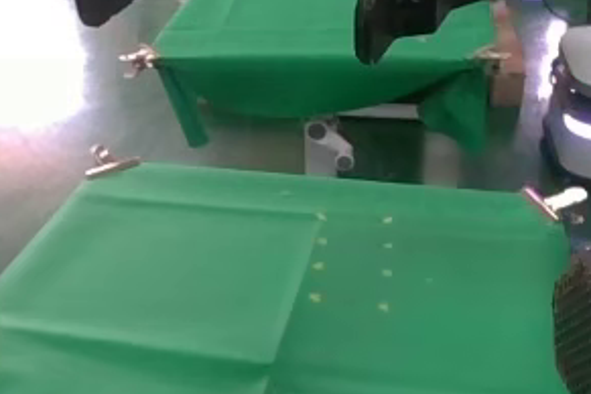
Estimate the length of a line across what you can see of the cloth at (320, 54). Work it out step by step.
Physical size ≈ 49.0 cm
Edges: (159, 52), (474, 57)
Size in the image = √((474 - 159)² + (57 - 52)²) = 315 px
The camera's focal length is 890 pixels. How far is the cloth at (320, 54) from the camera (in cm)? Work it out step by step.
Depth = focal length · physical size / size in the image = 890 · 49.0 / 315 = 138.4 cm
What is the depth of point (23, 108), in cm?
264.6
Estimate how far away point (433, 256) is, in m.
0.92
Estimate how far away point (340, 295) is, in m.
0.87
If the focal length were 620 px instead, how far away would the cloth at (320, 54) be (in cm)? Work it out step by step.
Depth = focal length · physical size / size in the image = 620 · 49.0 / 315 = 96.4 cm
